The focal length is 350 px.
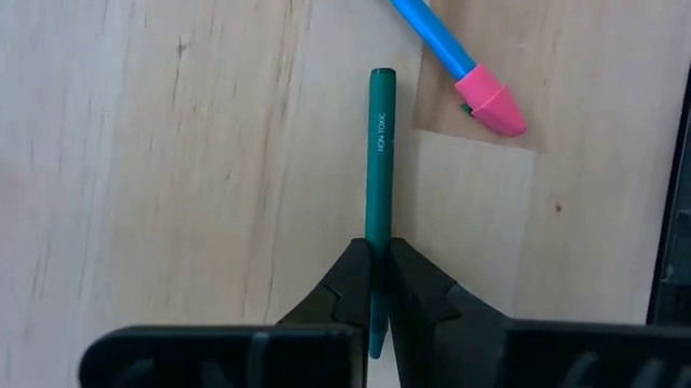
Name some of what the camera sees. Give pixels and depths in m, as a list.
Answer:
- blue stick (433, 35): 0.095 m
- pink eraser cap (491, 99): 0.098 m
- dark teal crayon (379, 162): 0.097 m

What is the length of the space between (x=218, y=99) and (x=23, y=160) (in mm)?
56

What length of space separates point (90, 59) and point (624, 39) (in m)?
0.159

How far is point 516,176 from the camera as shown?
4.27 inches

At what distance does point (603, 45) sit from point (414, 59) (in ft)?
0.200

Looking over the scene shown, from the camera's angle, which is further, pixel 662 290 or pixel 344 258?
pixel 662 290

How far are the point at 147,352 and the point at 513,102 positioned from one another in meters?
0.106

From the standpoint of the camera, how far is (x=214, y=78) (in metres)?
0.099

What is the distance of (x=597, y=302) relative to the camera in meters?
0.114

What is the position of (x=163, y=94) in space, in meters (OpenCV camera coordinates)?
(-0.052, -0.029, 0.098)

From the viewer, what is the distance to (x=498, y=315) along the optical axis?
63mm

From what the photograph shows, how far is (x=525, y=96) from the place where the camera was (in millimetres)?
107

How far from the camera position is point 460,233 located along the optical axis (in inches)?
4.25

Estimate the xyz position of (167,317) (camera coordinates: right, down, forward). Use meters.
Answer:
(-0.053, 0.035, 0.102)

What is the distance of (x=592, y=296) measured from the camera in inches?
4.46

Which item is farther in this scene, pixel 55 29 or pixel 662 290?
pixel 662 290

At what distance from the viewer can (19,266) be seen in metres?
0.097
